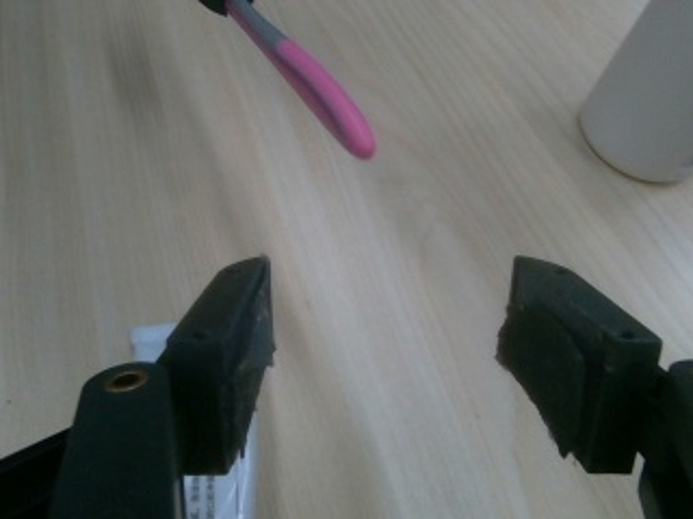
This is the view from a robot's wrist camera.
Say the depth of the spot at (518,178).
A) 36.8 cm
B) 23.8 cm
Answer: B) 23.8 cm
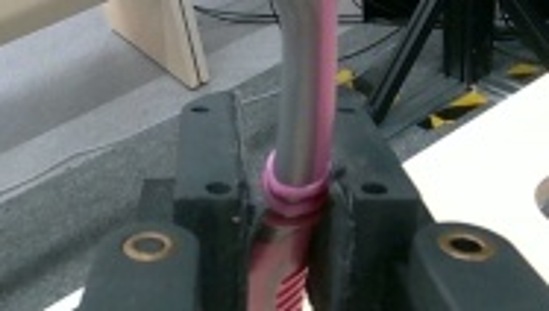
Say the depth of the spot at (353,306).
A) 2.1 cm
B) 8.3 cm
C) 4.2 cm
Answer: B) 8.3 cm
